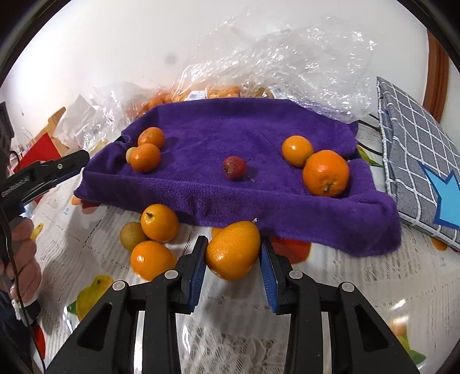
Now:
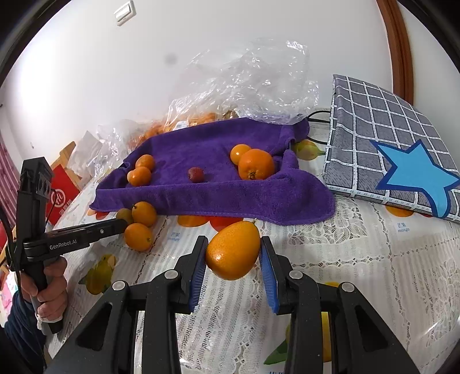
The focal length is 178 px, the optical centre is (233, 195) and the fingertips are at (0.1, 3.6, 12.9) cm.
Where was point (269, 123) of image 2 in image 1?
[320, 114]
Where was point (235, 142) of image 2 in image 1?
[274, 128]
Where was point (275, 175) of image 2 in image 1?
[363, 197]
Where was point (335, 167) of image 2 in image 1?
[403, 191]
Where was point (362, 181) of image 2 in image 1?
[424, 213]
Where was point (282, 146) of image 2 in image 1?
[348, 151]
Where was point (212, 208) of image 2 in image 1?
[271, 225]
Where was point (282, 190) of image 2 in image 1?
[375, 219]
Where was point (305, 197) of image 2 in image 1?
[387, 227]
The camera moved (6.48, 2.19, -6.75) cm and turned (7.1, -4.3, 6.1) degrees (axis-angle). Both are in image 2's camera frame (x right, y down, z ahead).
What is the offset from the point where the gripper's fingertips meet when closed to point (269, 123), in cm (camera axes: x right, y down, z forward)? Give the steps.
Same point in image 1: (320, 114)
Lens distortion: too large to triangulate
Depth ≈ 28.0 cm
Right of the camera ≈ 6.2 cm
Down from the camera ≈ -12.4 cm
Offset = (right, down, depth) - fingertips = (6.2, -12.4, 28.0) - (0.1, 3.6, 12.9) = (6.1, -16.0, 15.1) cm
Would the fingertips close on that exact spot? no
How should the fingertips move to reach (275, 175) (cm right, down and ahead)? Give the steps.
Same point in image 1: (363, 197)
Lens distortion: too large to triangulate
Depth ≈ 16.4 cm
Right of the camera = (x - centre x) * depth / focal length = (275 - 233) * 16.4 / 178 = 3.9 cm
Down from the camera = (y - centre y) * depth / focal length = (175 - 195) * 16.4 / 178 = -1.8 cm
Offset = (right, down, depth) - fingertips = (3.9, -1.8, 16.4) - (0.1, 3.6, 12.9) = (3.8, -5.4, 3.5) cm
Would the fingertips close on that exact spot? no
